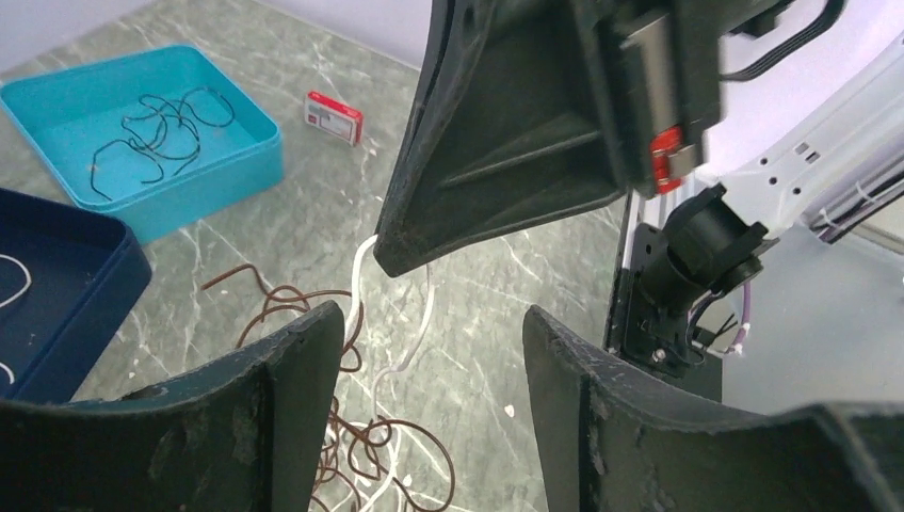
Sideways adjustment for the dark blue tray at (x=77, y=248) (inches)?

Just about 12.6 in left.

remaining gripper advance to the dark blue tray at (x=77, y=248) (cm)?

17.2 cm ahead.

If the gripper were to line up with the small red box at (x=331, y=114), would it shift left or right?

Looks like left.

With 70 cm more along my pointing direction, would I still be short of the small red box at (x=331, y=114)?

No

